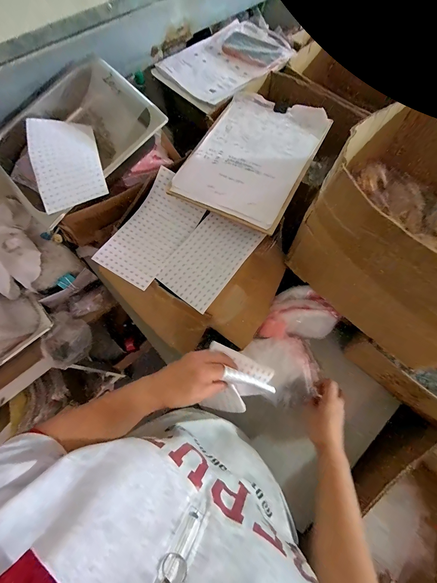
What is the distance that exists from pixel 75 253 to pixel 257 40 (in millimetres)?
780

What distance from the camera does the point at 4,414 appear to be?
755mm

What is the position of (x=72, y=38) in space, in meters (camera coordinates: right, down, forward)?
(-0.308, -0.532, 0.523)

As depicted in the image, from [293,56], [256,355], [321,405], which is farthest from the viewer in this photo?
[293,56]

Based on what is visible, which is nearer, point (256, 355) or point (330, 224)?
point (330, 224)

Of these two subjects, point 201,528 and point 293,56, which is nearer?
point 201,528

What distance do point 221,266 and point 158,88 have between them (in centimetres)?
53.2

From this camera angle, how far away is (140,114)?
51.9cm

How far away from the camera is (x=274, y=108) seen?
548 millimetres

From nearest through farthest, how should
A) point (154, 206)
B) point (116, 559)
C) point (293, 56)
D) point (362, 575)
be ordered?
point (116, 559) → point (362, 575) → point (154, 206) → point (293, 56)

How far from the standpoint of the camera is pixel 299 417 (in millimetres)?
532

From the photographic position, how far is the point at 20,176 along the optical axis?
0.505 m

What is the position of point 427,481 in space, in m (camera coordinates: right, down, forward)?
(0.443, 0.402, 0.525)

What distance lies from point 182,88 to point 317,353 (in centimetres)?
73.4

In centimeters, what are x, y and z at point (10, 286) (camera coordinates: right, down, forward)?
(-51.7, -1.3, 61.7)

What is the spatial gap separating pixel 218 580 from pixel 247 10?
4.376ft

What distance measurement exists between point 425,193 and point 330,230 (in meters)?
0.168

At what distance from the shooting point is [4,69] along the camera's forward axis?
0.489 metres

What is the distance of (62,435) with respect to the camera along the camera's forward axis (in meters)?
0.343

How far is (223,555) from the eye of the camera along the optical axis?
0.728 feet

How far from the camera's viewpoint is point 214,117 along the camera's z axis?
0.562 m

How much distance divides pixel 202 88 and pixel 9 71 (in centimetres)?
40.0
